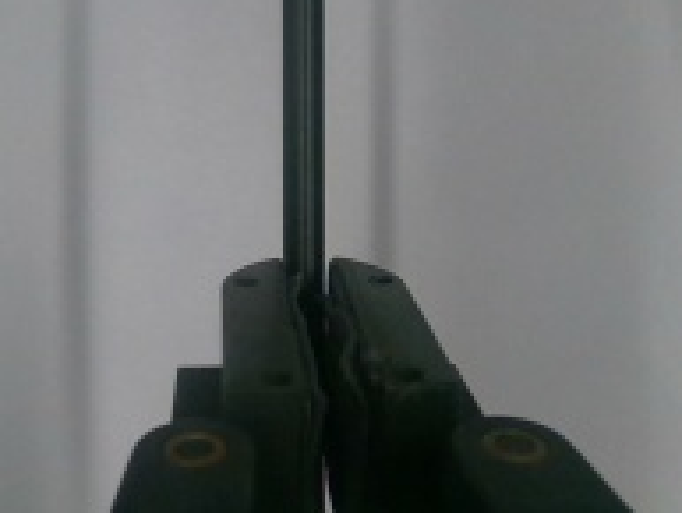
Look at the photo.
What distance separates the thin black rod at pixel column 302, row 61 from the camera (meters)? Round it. 0.09 meters
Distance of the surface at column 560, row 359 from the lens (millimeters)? 213 millimeters
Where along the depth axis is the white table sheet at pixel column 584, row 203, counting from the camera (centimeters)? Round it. 22 centimeters
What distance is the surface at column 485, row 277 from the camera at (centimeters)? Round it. 21 centimeters
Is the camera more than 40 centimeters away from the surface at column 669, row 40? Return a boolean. false
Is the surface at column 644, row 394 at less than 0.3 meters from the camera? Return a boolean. true
